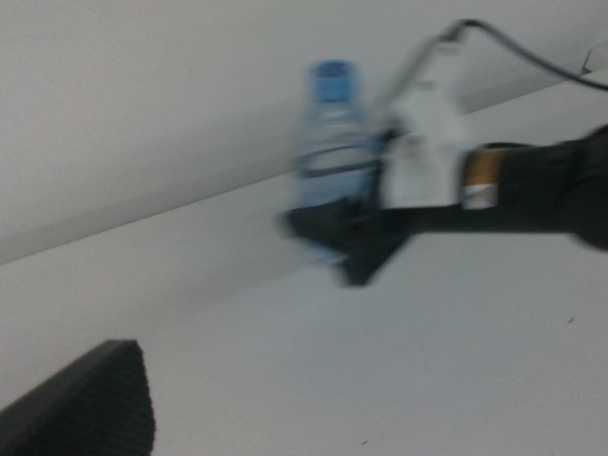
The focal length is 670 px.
Prompt: Am I to the right of the bottle near (338, 152), meaning I should slide left?
a) No
b) Yes
Response: b

Prompt: What's the remaining forward stroke to the bottle near (338, 152)?
a) 34.2 centimetres
b) 59.0 centimetres
c) 101.7 centimetres
d) 175.3 centimetres
Response: a

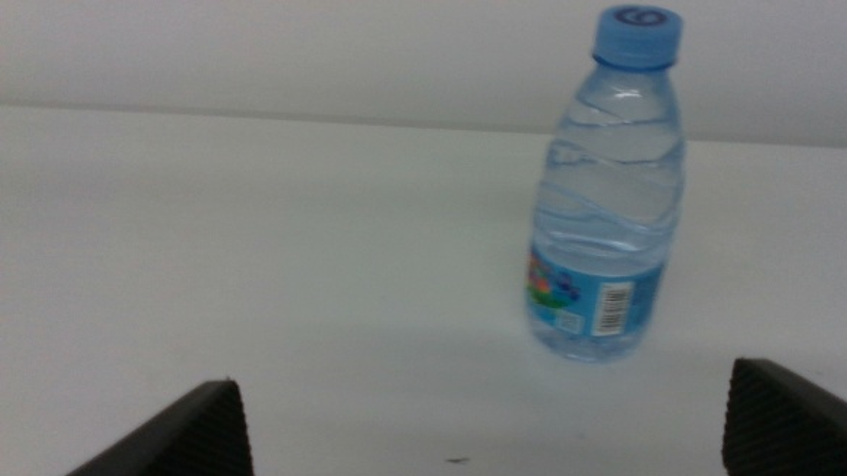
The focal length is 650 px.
Prompt: Am I to the right of the bottle near (571, 274), meaning I should slide left?
a) Yes
b) No
Response: b

Prompt: What's the remaining forward stroke to the bottle near (571, 274)?
a) 7.8 centimetres
b) 3.6 centimetres
c) 17.1 centimetres
d) 37.5 centimetres
Response: c

